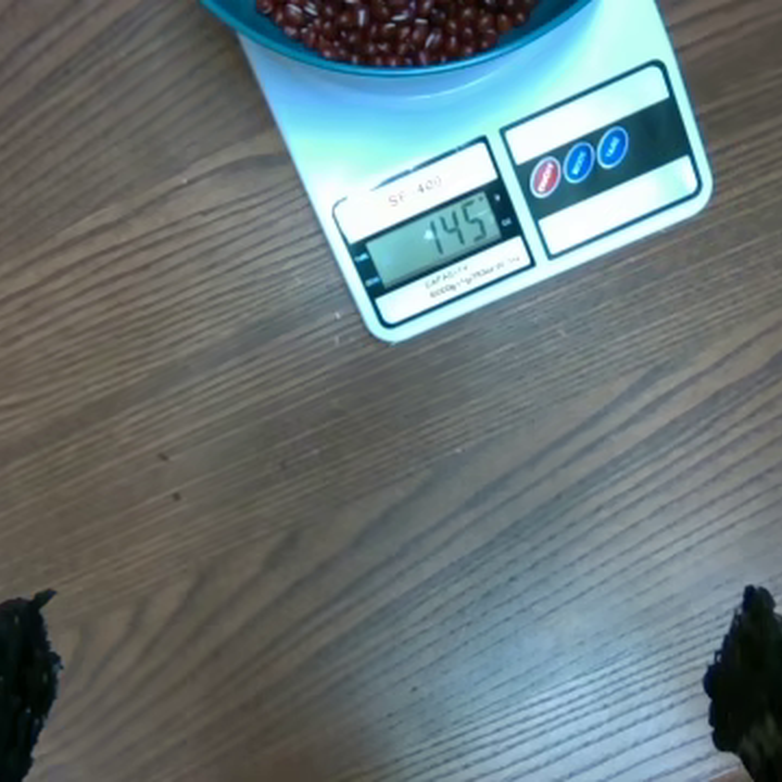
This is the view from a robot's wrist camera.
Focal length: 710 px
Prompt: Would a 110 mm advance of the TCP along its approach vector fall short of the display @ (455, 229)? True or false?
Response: True.

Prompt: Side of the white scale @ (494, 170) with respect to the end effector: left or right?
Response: right

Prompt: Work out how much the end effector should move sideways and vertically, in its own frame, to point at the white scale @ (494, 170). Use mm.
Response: right: 39 / up: 28

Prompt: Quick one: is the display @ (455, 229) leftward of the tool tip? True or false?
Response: False.

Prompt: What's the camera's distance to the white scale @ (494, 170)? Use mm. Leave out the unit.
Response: 282

